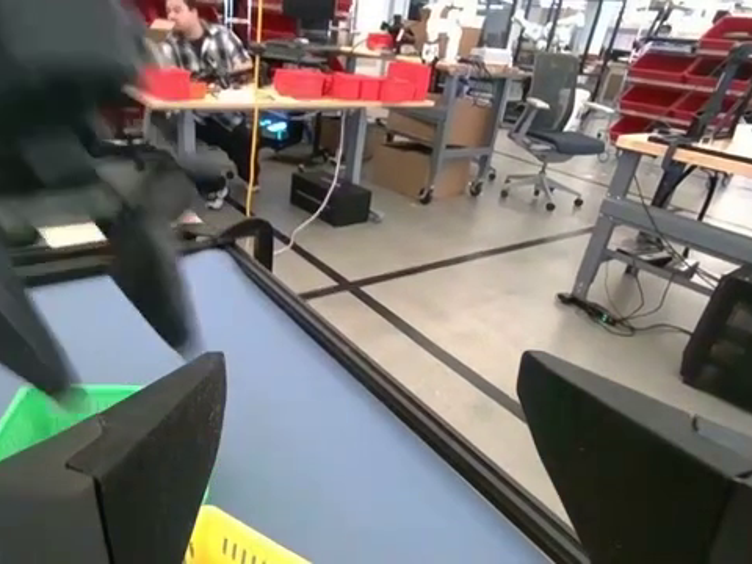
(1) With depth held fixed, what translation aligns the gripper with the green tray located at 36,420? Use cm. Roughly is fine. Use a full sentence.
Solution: Pointing the fingers straight at the green tray located at 36,420 calls for a shift of 23 cm left and 18 cm down.
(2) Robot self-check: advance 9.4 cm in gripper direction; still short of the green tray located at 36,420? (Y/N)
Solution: Y
